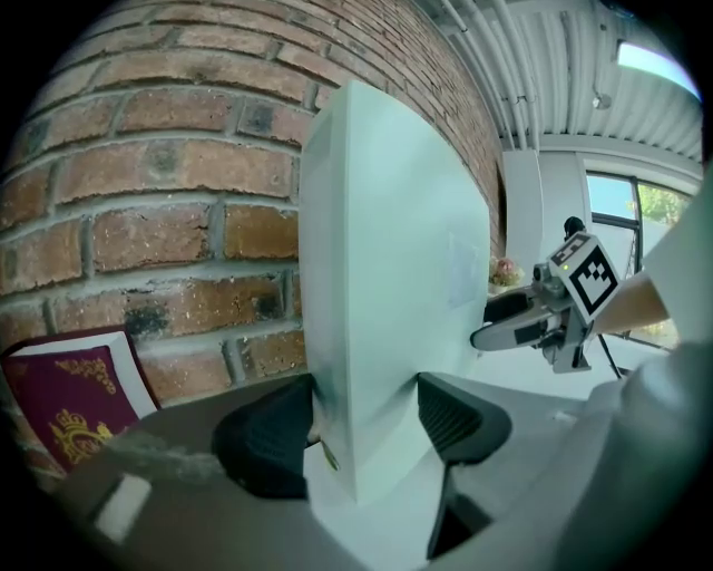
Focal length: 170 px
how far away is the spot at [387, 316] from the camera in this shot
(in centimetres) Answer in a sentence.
The estimated depth of the spot at [387, 316] from the camera is 6.6 centimeters.

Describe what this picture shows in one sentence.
A gripper with black fingers holds a pale, whitish-green slab-like object beside a brick wall, with a dark red item with gold decoration on the left and another gripper-like device bearing a black-and-white marker on the right.

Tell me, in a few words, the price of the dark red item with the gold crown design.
Can't tell from the photo.

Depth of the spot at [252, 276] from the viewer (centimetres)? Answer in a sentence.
From where the picture was taken, the spot at [252, 276] is about 13.2 centimeters away.

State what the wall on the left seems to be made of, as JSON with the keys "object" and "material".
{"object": "wall", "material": "brick"}

